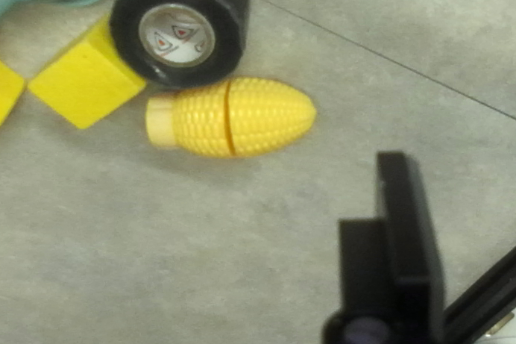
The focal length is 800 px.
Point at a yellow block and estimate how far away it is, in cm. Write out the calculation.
Position in the image: (89, 74)
Edges: (65, 51), (114, 110)
Apparent span = √((114 − 65)² + (110 − 51)²) = 77 px
Actual span ≈ 3.3 cm
Depth = focal length × actual span ÷ apparent span = 800 × 3.3 ÷ 77 = 34.3 cm
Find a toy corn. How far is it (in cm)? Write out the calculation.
Position in the image: (233, 118)
Edges: (145, 117), (316, 117)
Apparent span = 316 − 145 = 171 px
Actual span ≈ 7.9 cm
Depth = focal length × actual span ÷ apparent span = 800 × 7.9 ÷ 171 = 37.0 cm
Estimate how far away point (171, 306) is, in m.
0.51
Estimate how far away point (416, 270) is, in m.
0.11
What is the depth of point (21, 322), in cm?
53.0
